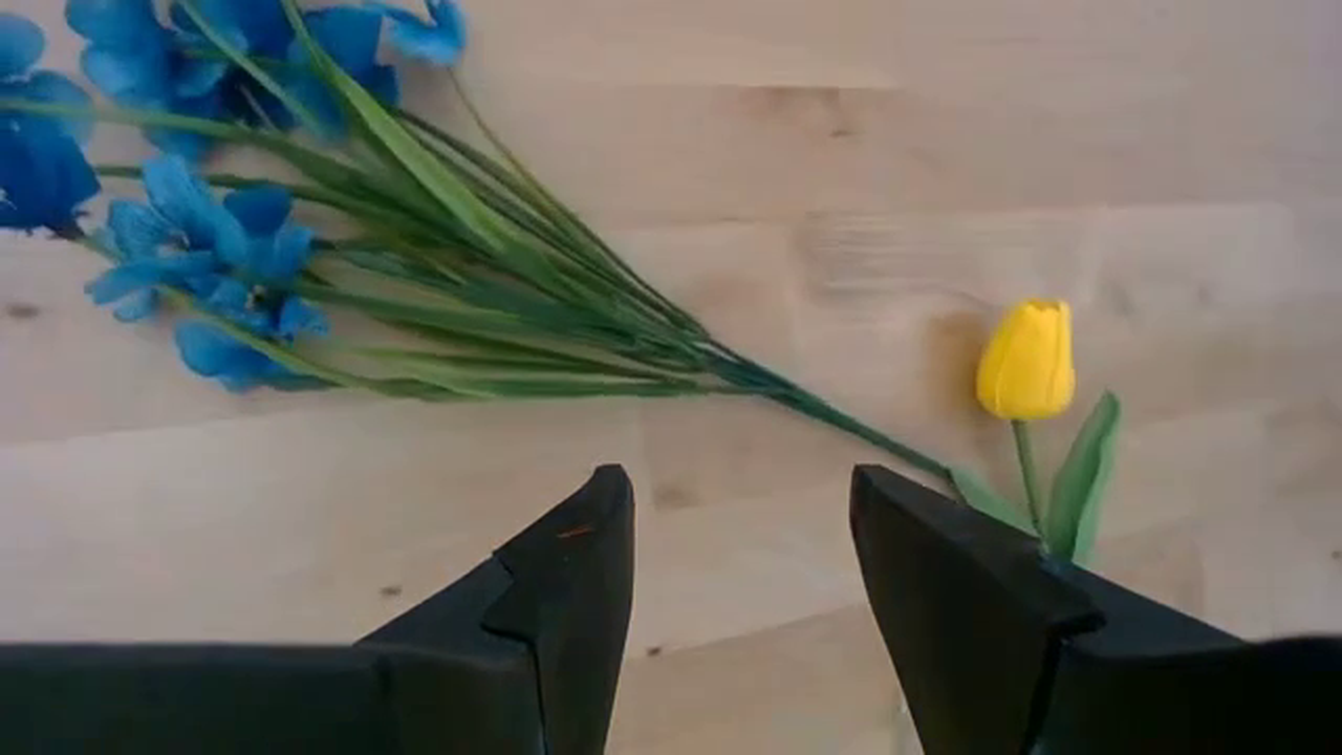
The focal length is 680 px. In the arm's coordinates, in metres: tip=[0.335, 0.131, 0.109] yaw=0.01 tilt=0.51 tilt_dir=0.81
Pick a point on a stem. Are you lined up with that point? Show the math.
Stem: pixel (1018, 422)
Going straight down, the gripper lands at: (577, 449)
Error right in the picture ≈ 0.176 m
Error up in the picture ≈ 0.005 m
Picture right, in the arm's axes = (cos(yaw), sin(yaw)) = (cos(0.01), sin(0.01)) = (1.000, 0.010)
Picture up, in the arm's axes = (-sin(yaw), cos(yaw)) = (-0.010, 1.000)
Move = error right × picture right + error up × picture up = 0.176 × (1.000, 0.010) + 0.005 × (-0.010, 1.000) = (0.176, 0.007) m
Goal = tip + move = (0.335, 0.131) + (0.176, 0.007) = (0.511, 0.138) m
Length of the move = √(0.176² + 0.007²) = 0.176 m
Lined up (within 0.02 m)? 0.176 ≥ 0.02, so no
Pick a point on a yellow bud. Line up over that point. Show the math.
Yellow bud: pixel (1028, 374)
Going straight down, the gripper lands at: (577, 449)
Error right in the picture ≈ 0.155 m
Error up in the picture ≈ 0.023 m
Picture right, in the arm's axes = (cos(yaw), sin(yaw)) = (cos(0.01), sin(0.01)) = (1.000, 0.010)
Picture up, in the arm's axes = (-sin(yaw), cos(yaw)) = (-0.010, 1.000)
Move = error right × picture right + error up × picture up = 0.155 × (1.000, 0.010) + 0.023 × (-0.010, 1.000) = (0.155, 0.025) m
Goal = tip + move = (0.335, 0.131) + (0.155, 0.025) = (0.490, 0.156) m
Length of the move = √(0.155² + 0.025²) = 0.157 m
Lined up to begin with (within 0.02 m)? 0.157 ≥ 0.02, so no
